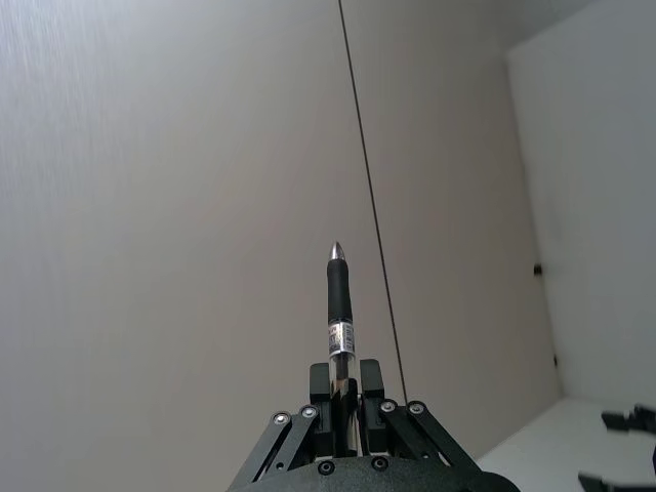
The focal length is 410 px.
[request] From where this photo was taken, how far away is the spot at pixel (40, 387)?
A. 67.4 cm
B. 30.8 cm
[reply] B. 30.8 cm
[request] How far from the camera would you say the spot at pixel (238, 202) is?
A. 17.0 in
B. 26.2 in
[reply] A. 17.0 in
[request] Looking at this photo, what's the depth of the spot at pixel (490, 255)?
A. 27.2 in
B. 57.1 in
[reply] A. 27.2 in
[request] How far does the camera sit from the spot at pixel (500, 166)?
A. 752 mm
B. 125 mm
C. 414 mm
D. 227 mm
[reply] A. 752 mm
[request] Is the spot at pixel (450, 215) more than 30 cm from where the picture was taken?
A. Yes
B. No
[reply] A. Yes
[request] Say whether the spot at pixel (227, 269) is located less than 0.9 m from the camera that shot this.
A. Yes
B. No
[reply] A. Yes
